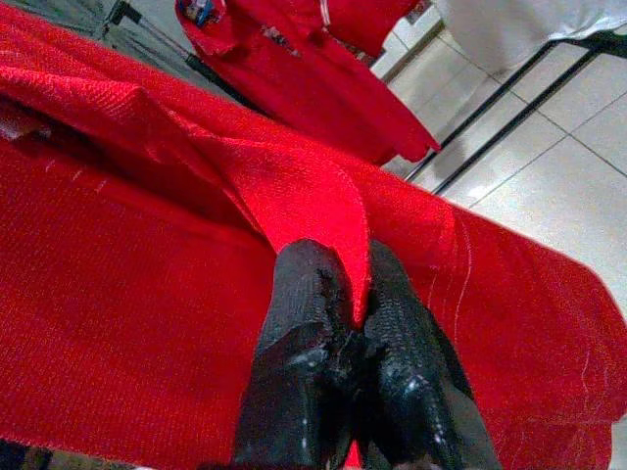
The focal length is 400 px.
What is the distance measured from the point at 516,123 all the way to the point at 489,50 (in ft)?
0.64

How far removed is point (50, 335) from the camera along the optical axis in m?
0.09

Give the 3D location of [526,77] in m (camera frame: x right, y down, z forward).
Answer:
(0.528, -0.380, 0.962)

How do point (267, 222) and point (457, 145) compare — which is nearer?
point (267, 222)

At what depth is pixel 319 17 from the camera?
77.2cm

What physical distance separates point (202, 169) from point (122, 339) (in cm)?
4.7

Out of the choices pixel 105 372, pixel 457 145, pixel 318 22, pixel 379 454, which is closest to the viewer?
pixel 379 454

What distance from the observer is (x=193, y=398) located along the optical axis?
94 millimetres

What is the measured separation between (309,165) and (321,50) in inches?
32.27

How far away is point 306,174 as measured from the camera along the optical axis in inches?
3.70

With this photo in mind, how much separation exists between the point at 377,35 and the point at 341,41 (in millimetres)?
100

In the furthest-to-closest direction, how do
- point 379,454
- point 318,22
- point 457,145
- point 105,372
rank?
point 457,145 → point 318,22 → point 105,372 → point 379,454

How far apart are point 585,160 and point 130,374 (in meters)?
0.98

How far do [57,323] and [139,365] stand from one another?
21 mm

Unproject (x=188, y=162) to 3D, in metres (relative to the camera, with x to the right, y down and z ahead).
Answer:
(-0.032, -0.018, 0.102)

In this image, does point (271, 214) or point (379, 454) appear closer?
point (379, 454)

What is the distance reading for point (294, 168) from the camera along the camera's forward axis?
96mm

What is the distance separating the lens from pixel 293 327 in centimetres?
6.2

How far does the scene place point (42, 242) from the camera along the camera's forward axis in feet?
0.32

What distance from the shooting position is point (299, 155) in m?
0.09

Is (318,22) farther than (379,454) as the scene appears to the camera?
Yes

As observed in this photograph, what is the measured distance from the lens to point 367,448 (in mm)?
61

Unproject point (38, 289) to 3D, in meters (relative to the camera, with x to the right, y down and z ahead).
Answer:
(-0.064, 0.014, 0.092)
